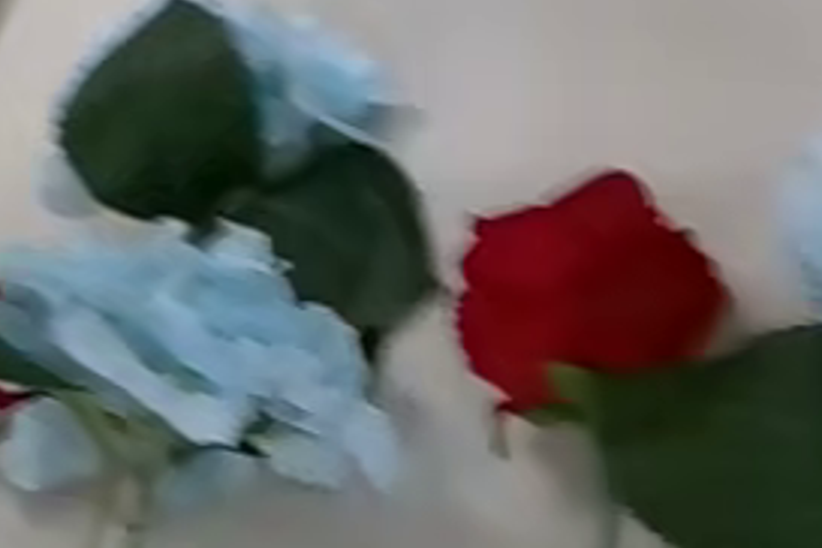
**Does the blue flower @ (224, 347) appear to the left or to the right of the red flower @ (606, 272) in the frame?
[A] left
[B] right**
[A]

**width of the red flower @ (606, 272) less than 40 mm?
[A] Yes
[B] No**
[B]

